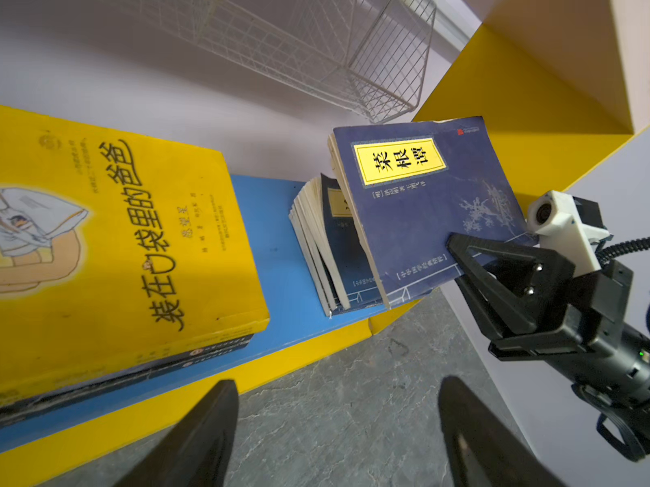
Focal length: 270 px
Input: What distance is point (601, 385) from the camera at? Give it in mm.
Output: 189 mm.
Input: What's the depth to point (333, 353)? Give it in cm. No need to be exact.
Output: 43 cm.
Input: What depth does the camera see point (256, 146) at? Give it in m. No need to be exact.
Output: 0.49 m.
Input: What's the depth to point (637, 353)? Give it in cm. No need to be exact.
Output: 18 cm.
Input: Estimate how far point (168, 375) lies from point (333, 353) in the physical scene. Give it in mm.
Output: 278 mm.
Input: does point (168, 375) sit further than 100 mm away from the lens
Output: Yes.
